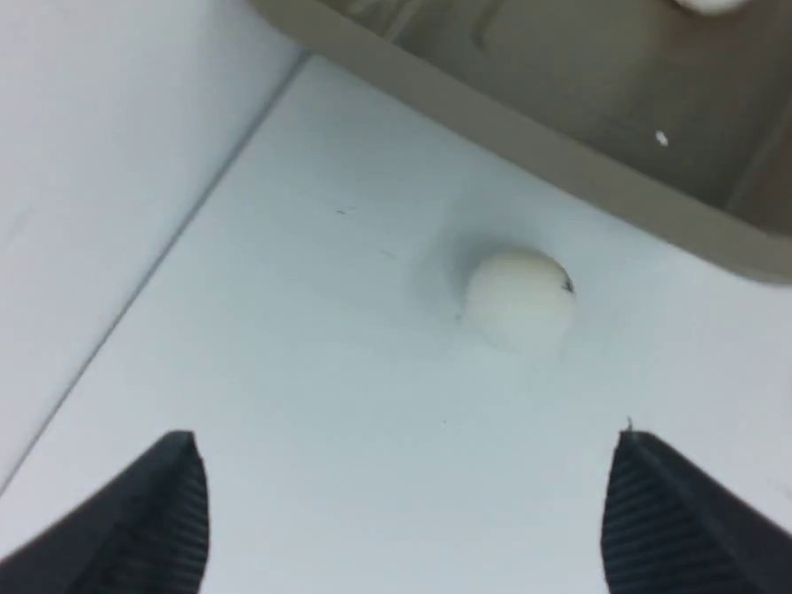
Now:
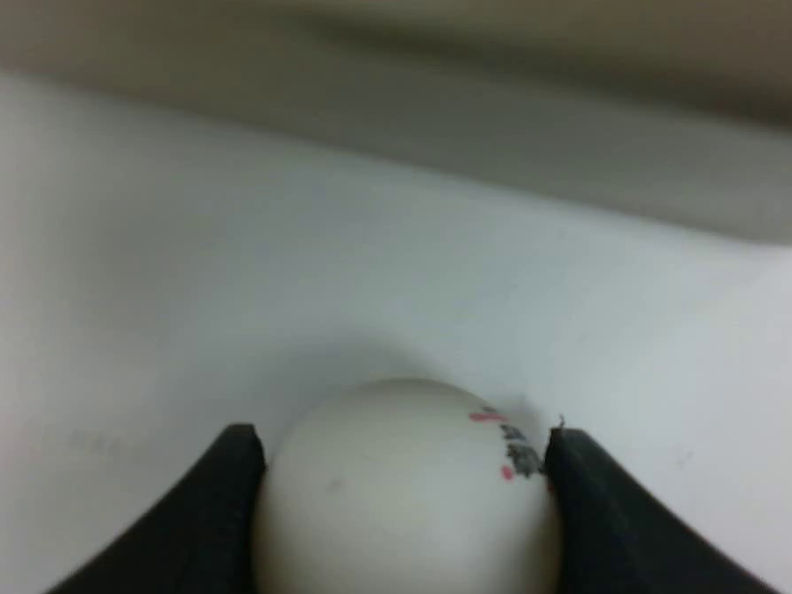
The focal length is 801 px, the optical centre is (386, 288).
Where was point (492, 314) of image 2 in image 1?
[586, 242]
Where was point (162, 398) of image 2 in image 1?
[448, 233]
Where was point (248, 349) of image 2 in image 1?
[486, 225]
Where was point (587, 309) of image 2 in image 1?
[625, 252]
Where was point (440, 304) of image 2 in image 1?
[567, 232]
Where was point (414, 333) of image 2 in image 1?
[553, 239]
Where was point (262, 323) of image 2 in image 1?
[494, 217]
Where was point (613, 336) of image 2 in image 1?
[631, 266]
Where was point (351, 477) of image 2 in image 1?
[521, 274]
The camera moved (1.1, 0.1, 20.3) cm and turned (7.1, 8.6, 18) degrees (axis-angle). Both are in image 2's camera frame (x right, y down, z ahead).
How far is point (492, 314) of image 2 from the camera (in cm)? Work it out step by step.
Same point in image 1: (586, 242)
Lens distortion: small
Without the rotation = (586, 242) rotated by (-7.1, -8.6, -18) degrees = (455, 300)
Shift in x = 455 - 492 = -37 px
Pixels from centre = 455 - 386 = 69 px
Depth = (focal length * move right - pixels from centre * move ahead) / shift = (801 * 1.1 - 69 * 20.3) / (-37) = (881.1 - 1400.7) / (-37) = -519.6 / (-37) = 14.0 cm
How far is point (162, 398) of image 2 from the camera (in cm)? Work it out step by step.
Same point in image 1: (448, 233)
Lens distortion: small
Without the rotation = (448, 233) rotated by (-7.1, -8.6, -18) degrees = (325, 333)
Shift in x = 325 - 162 = 163 px
Pixels from centre = 325 - 386 = -61 px
Depth = (focal length * move right - pixels from centre * move ahead) / shift = (801 * 1.1 - (-61) * 20.3) / 163 = (881.1 - (-1238.3)) / 163 = 2119.4 / 163 = 13.0 cm
